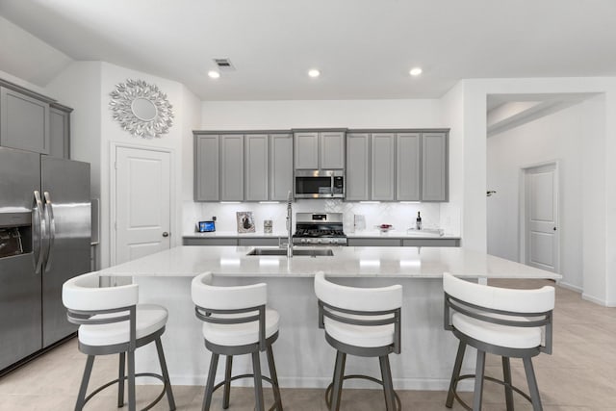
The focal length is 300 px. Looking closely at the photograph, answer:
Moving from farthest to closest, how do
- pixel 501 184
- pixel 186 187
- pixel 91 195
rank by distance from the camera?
pixel 501 184, pixel 186 187, pixel 91 195

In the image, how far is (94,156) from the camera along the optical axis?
352 cm

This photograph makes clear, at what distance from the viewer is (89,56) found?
3.41 metres

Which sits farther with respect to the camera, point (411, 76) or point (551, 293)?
point (411, 76)

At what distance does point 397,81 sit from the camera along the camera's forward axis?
4.07 m

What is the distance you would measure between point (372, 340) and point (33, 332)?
2839 mm

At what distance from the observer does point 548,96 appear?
4023 millimetres

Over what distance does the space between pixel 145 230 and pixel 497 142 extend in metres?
6.87

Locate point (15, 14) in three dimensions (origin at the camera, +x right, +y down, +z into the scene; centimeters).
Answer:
(-261, -170, 269)

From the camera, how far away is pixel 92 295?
154cm

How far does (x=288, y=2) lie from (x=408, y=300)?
255 cm

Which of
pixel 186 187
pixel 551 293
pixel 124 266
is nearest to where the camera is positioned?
pixel 551 293

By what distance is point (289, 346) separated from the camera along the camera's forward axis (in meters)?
2.17

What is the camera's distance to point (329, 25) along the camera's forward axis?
281 centimetres

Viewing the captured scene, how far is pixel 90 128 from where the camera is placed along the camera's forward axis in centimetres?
352

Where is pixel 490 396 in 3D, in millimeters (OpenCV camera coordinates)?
(1284, 1341, 2119)

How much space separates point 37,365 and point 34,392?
0.46 m

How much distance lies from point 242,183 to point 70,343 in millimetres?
2691

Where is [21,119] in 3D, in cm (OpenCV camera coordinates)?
(-270, -81, 284)

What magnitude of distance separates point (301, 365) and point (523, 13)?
3469 millimetres

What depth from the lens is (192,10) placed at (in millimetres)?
2609

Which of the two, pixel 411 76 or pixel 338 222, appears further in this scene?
pixel 338 222
